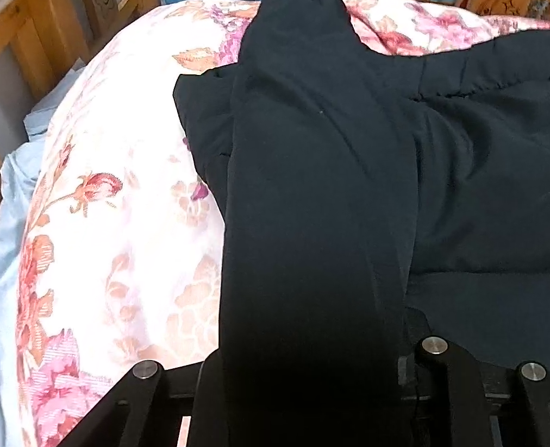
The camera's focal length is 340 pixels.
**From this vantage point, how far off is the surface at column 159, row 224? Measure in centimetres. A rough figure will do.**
about 22 cm

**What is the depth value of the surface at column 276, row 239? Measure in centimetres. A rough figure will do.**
about 10 cm

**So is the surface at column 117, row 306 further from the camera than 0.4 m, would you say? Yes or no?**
no

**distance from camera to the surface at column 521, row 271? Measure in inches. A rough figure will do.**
about 5 in

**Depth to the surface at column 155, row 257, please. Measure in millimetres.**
about 211 mm

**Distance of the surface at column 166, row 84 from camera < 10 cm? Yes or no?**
no

